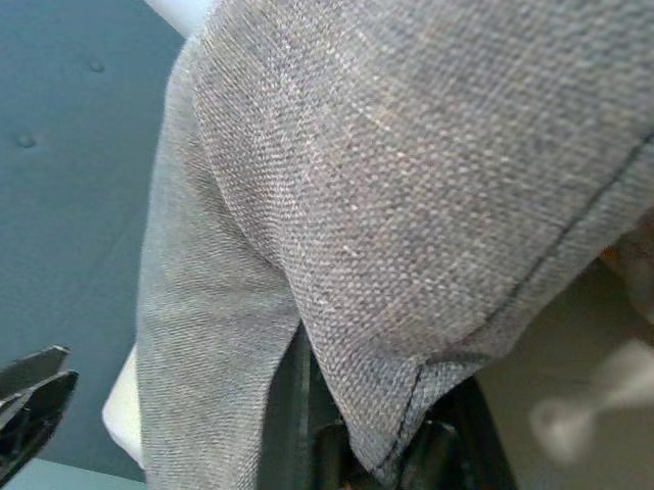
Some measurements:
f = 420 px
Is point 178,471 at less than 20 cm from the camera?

yes

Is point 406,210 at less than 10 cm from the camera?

yes

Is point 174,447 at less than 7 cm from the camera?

no

